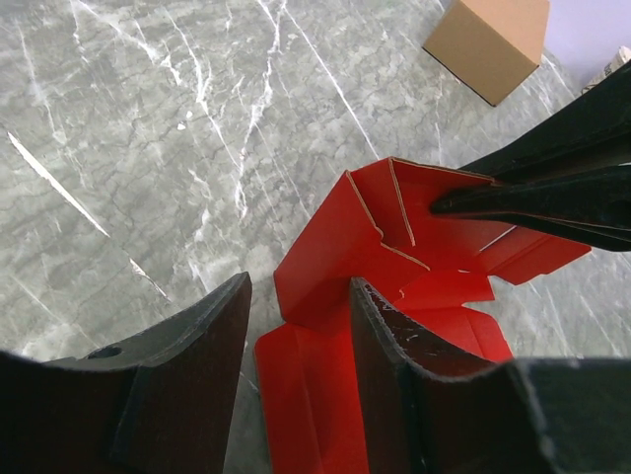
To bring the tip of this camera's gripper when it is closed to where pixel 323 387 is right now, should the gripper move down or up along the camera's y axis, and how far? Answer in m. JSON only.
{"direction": "down", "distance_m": 0.049}

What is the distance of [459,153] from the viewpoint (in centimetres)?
31.6

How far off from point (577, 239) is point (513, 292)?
0.124 metres

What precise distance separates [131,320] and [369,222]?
0.345 ft

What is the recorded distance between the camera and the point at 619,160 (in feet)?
0.375

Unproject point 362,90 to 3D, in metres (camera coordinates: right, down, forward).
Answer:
(0.037, -0.114, 0.296)

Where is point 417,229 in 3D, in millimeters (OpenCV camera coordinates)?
(49, -5, 183)

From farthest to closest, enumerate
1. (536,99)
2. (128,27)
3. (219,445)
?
(536,99), (128,27), (219,445)

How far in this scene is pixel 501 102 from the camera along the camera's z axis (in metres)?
0.390

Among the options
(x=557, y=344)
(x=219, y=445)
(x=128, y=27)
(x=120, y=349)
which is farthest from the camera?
(x=557, y=344)

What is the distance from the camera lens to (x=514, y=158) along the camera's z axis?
0.443ft

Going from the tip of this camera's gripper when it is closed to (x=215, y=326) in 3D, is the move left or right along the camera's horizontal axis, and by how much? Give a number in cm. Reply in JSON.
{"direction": "left", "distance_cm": 2.0}

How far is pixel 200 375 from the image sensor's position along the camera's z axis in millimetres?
89

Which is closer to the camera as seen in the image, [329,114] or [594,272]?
[329,114]

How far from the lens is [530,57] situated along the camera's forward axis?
33.7 centimetres

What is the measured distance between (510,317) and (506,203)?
0.487 feet

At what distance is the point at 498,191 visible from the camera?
0.141 meters

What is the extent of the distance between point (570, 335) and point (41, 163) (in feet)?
1.116

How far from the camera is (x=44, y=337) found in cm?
14.3

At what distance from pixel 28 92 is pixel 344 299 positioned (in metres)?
0.177

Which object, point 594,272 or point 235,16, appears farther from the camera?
point 594,272

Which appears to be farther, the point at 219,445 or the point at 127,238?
the point at 127,238

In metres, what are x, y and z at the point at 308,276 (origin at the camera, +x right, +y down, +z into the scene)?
(-0.003, 0.015, 0.164)

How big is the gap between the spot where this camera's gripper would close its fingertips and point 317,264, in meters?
0.013

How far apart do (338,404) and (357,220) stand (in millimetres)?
89

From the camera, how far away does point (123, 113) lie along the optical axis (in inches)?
7.80

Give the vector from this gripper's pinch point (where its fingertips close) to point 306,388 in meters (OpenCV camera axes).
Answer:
(0.002, 0.047, 0.019)
